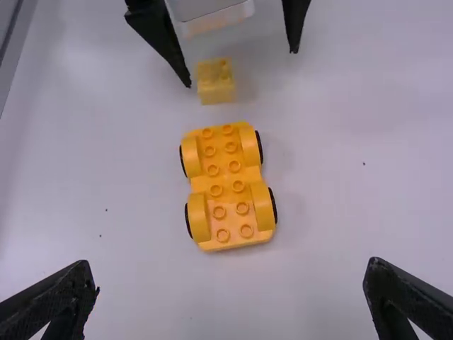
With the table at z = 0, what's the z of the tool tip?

Around 104 mm.

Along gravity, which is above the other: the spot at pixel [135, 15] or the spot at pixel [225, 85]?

The spot at pixel [135, 15].

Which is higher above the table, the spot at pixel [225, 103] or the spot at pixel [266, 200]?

The spot at pixel [266, 200].

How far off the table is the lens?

Around 205 mm.

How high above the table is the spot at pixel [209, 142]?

Around 20 mm.

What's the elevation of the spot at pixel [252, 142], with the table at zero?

Around 31 mm.

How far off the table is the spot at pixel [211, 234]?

Around 22 mm.

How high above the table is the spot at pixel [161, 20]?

Around 77 mm.

